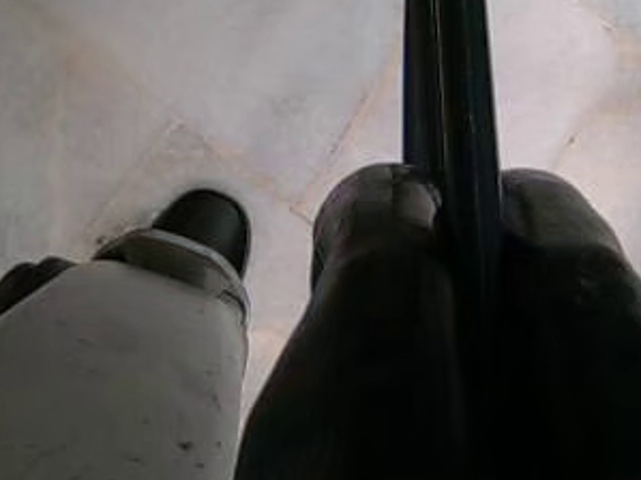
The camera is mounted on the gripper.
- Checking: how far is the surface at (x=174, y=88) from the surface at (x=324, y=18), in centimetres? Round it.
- 12cm.
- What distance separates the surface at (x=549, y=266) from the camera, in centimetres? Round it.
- 7cm.
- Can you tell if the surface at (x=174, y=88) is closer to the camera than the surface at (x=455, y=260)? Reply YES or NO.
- NO.
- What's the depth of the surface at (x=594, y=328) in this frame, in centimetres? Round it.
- 6cm.
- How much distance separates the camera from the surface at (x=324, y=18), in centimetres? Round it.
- 60cm.
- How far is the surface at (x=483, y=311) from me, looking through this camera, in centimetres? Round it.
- 7cm.
